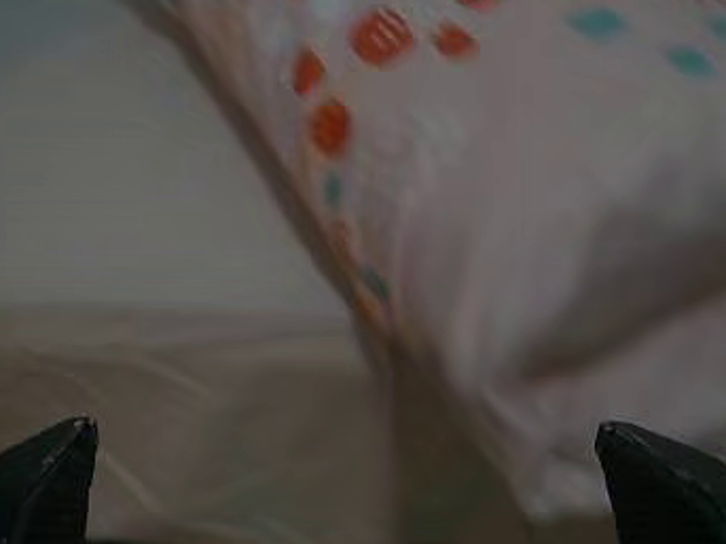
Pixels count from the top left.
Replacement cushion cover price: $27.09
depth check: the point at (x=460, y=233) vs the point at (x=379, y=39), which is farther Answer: I'd go with the point at (x=379, y=39).
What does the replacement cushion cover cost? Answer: $27.09
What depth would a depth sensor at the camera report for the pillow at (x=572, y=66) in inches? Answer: Around 16.9 in.
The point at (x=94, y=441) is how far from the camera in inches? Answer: Roughly 4.2 in from the viewpoint.
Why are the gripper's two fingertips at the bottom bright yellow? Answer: They're black, not yellow.
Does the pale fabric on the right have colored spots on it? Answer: Yes, the pale fabric has colored spots on it.
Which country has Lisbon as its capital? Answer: Lisbon is the capital of Portugal.
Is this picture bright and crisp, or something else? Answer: It is dim and quite blurry.
